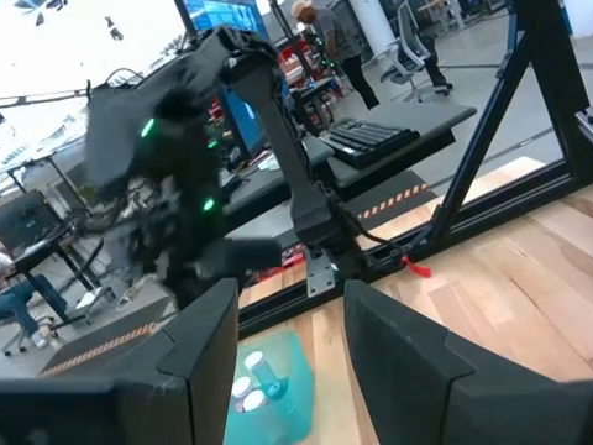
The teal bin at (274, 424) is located 39.2 centimeters from the end effector's fingertips.
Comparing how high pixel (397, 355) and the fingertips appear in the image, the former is lower.
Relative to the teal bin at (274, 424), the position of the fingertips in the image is higher.
